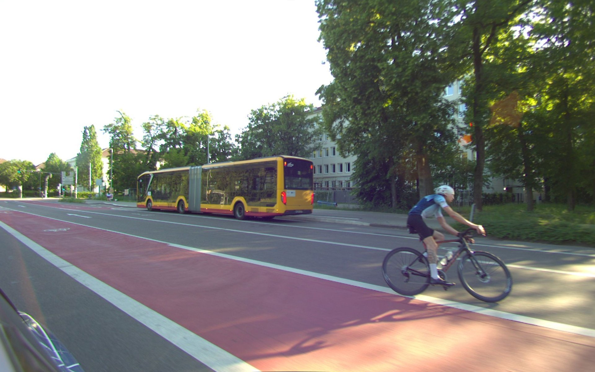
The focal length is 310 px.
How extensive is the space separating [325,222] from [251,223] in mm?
4002

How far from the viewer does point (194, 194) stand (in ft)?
66.9

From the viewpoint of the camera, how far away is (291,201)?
1517cm

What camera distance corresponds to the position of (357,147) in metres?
22.9

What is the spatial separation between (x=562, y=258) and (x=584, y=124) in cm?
2131

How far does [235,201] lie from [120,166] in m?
45.0

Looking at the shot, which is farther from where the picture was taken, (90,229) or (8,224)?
(8,224)

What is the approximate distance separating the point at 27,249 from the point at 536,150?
95.0ft

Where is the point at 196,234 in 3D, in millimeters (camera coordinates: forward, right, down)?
(10843, -3397, 1697)

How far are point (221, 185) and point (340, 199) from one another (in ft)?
87.3

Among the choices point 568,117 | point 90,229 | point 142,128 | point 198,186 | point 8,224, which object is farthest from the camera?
point 142,128

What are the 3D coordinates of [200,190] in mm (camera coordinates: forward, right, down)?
(20071, -6025, 333)

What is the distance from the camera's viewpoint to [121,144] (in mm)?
59650

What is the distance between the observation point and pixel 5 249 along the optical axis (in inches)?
315

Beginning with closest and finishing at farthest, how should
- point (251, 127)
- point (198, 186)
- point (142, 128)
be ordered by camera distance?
point (198, 186), point (251, 127), point (142, 128)

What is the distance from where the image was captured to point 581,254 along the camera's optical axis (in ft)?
25.1

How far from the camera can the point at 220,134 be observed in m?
69.8

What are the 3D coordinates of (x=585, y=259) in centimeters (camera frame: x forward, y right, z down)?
(700, 662, 165)

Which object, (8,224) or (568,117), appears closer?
(8,224)

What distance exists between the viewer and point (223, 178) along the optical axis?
1815 cm

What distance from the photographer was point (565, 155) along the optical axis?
77.9ft

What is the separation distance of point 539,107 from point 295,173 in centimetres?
2312

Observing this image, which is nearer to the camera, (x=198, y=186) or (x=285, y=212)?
(x=285, y=212)
